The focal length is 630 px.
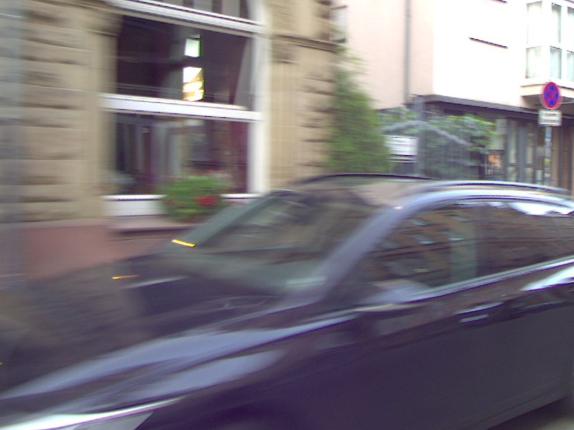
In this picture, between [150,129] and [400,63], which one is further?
[400,63]

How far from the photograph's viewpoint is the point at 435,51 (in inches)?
617

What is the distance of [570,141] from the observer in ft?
65.0

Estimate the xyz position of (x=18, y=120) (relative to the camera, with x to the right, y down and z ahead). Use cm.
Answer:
(-219, -75, 535)

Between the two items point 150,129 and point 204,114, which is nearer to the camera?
point 204,114

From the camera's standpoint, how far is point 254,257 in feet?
13.8

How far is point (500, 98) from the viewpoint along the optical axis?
17322 mm

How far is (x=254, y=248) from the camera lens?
4016mm

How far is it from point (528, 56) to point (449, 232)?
53.8 feet

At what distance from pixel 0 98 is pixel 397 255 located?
3395 millimetres

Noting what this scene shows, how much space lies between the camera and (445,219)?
3581 millimetres

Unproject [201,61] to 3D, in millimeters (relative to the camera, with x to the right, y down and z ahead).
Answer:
(-1107, -1953, 8351)

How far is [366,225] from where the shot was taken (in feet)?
9.51

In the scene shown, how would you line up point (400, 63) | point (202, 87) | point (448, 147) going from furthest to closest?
point (400, 63), point (448, 147), point (202, 87)

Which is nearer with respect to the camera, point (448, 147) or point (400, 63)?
point (448, 147)

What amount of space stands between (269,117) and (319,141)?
63 cm

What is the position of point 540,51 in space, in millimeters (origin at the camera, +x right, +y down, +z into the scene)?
(7435, -4587, 17693)

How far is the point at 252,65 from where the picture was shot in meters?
7.25

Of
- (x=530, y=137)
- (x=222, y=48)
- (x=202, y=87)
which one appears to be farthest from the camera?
(x=530, y=137)

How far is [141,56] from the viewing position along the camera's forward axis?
1025cm

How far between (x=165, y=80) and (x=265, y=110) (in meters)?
3.21

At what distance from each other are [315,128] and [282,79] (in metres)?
0.66

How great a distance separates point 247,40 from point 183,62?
257cm
